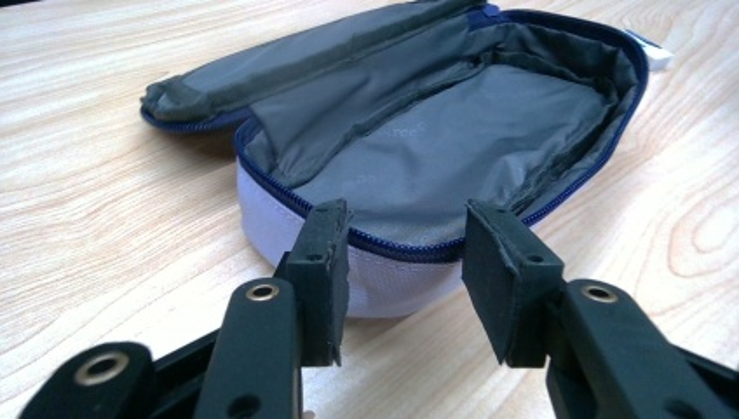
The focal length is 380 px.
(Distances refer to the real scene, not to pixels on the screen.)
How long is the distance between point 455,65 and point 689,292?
179mm

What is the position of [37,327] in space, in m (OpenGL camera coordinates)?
(-0.123, -0.043, -0.139)

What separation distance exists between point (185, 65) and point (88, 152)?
0.096m

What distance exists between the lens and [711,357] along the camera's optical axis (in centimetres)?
14.0

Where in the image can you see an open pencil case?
(454, 149)

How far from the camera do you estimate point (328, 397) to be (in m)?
0.127

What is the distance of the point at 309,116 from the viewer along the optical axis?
199 millimetres

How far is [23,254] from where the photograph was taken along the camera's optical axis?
0.159m

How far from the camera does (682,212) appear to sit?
186 millimetres

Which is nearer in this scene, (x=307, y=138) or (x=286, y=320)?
(x=286, y=320)

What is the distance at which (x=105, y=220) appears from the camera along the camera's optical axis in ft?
0.563

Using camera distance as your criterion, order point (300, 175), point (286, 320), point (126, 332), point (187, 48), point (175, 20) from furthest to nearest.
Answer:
point (175, 20)
point (187, 48)
point (300, 175)
point (126, 332)
point (286, 320)

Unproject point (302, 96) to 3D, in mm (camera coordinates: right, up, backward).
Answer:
(-35, 59, -197)

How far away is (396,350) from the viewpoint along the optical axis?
13.8 centimetres

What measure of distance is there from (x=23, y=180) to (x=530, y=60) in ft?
0.988

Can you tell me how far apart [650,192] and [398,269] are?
0.542 ft

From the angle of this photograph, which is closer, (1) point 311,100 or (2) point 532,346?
(2) point 532,346

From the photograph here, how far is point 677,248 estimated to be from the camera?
171mm
